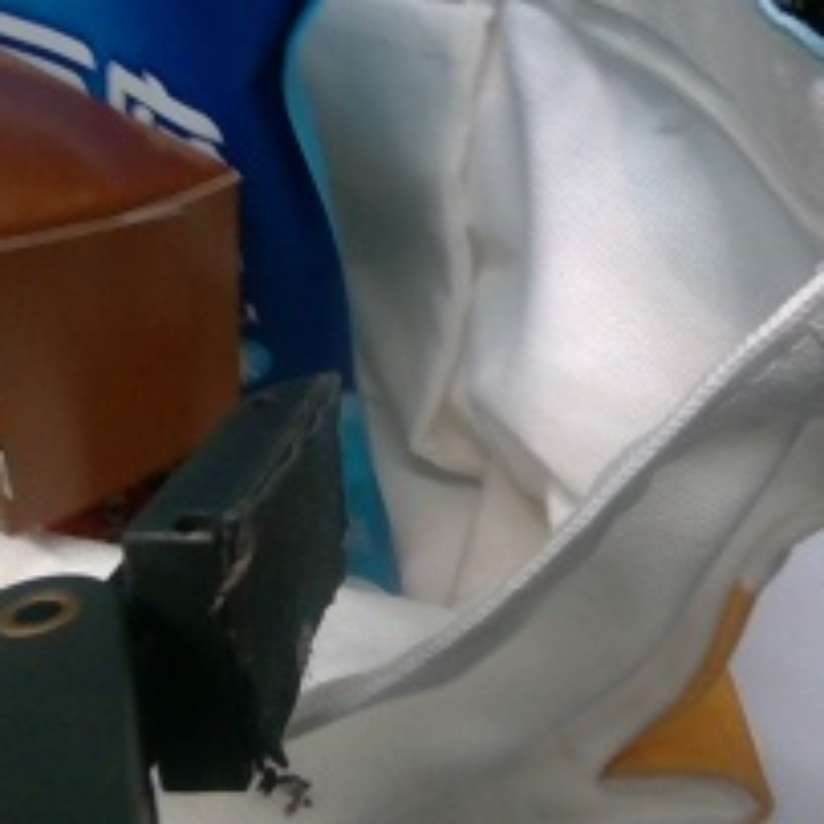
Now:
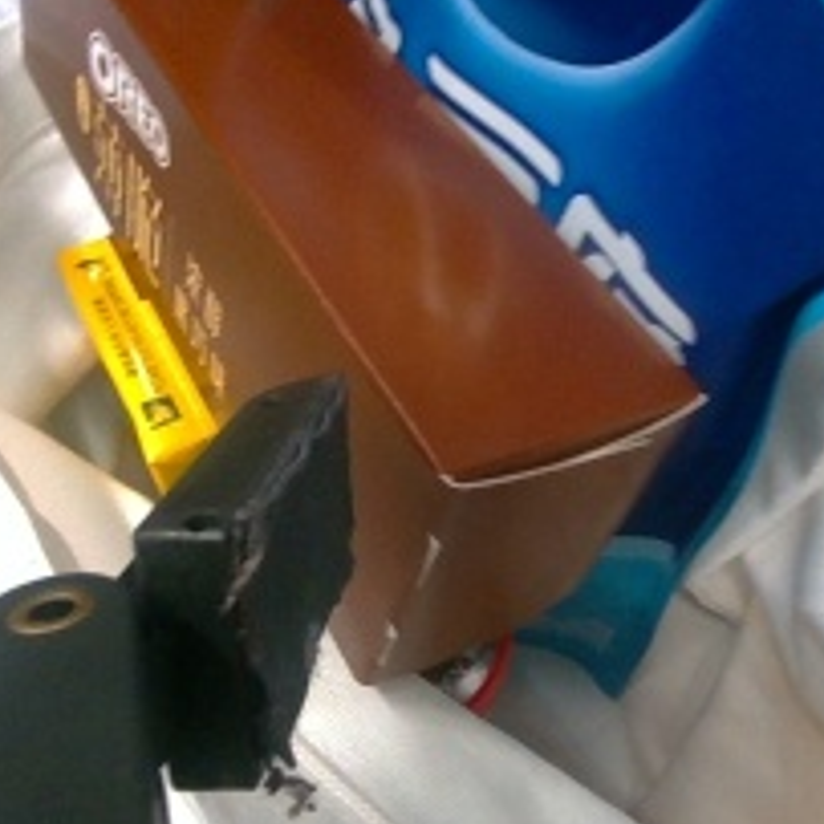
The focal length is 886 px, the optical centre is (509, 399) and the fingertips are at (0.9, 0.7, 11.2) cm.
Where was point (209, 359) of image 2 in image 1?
out of view
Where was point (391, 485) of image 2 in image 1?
out of view
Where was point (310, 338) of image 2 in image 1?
out of view
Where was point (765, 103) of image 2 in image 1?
out of view
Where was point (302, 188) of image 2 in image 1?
out of view
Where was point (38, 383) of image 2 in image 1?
out of view
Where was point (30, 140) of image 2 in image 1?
out of view
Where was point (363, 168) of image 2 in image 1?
out of view
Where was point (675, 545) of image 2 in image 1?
[355, 391]
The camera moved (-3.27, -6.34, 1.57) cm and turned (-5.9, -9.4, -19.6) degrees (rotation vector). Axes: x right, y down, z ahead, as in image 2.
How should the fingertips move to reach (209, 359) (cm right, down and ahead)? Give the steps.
In image 1: out of view, so can't triangulate
Estimated depth ≈ 16.3 cm
Right of the camera = (x - centre x) · depth / focal length = (209 - 509) · 16.3 / 886 = -5.5 cm
Down from the camera = (y - centre y) · depth / focal length = (359 - 399) · 16.3 / 886 = -0.7 cm
Offset = (right, down, depth) - fingertips = (-5.5, -0.7, 16.3) - (0.9, 0.7, 11.2) = (-6.4, -1.4, 5.1) cm
Between the fingers? no
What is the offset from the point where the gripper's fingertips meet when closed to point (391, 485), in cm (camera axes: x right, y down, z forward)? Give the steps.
In image 1: out of view, so can't triangulate
Estimated depth ≈ 12.0 cm
Right of the camera = (x - centre x) · depth / focal length = (391 - 509) · 12.0 / 886 = -1.6 cm
Down from the camera = (y - centre y) · depth / focal length = (485 - 399) · 12.0 / 886 = 1.2 cm
Offset = (right, down, depth) - fingertips = (-1.6, 1.2, 12.0) - (0.9, 0.7, 11.2) = (-2.5, 0.5, 0.8) cm
Between the fingers? maybe
